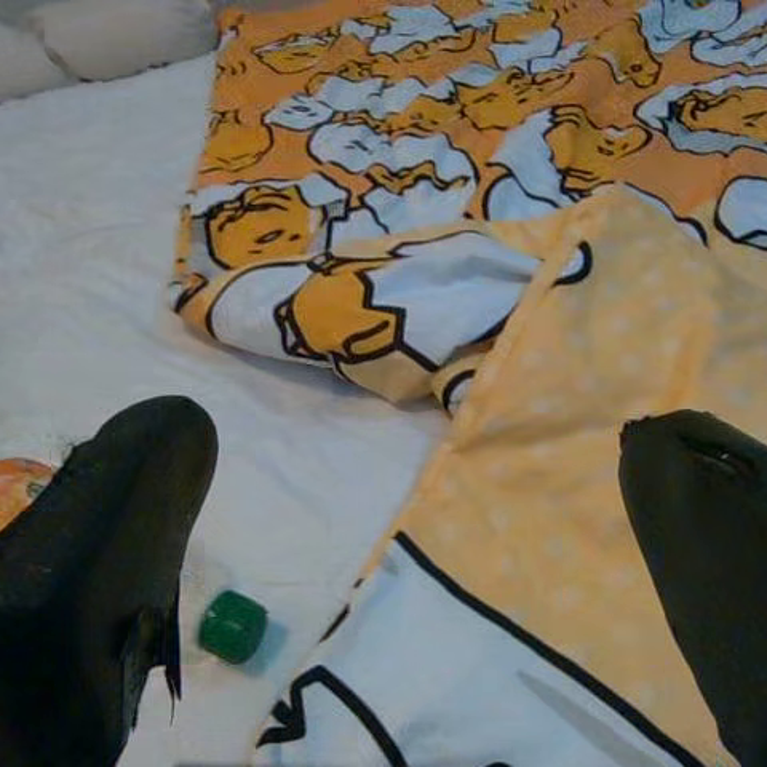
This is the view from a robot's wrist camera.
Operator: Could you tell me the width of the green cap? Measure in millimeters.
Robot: 29
